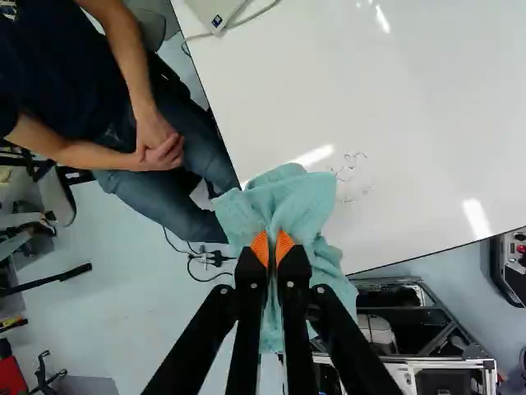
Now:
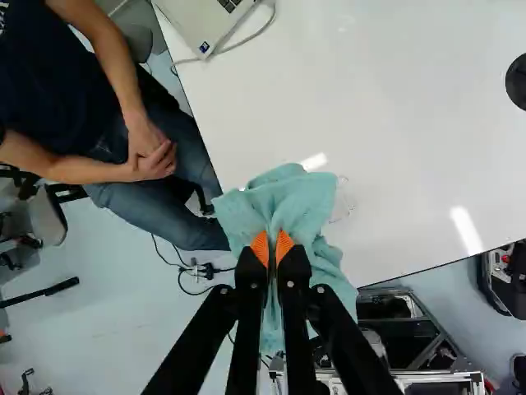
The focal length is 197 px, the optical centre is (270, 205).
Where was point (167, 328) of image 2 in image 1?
[177, 313]
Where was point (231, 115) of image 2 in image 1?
[244, 94]
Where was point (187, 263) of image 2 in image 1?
[196, 251]
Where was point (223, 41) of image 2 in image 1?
[235, 15]
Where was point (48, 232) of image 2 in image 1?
[59, 215]
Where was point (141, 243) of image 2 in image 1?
[150, 231]
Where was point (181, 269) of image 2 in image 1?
[190, 256]
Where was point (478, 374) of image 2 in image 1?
[491, 361]
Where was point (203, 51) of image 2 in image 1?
[215, 25]
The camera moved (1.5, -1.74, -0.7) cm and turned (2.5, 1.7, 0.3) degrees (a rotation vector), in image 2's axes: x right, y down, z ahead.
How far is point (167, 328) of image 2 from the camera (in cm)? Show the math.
Same point in image 1: (177, 313)
Lens distortion: small
With the camera's turn undone = (177, 313) rotated by (-2.5, -1.7, -0.3) degrees = (168, 327)
Disparity in x = 168 - 167 = 1 px, too small to triangulate
Estimated depth: about 144.4 cm
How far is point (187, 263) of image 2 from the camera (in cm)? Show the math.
Same point in image 1: (196, 251)
Lens distortion: small
With the camera's turn undone = (196, 251) rotated by (-2.5, -1.7, -0.3) degrees = (189, 261)
Disparity in x = 189 - 187 = 2 px, too small to triangulate
Estimated depth: about 137.0 cm
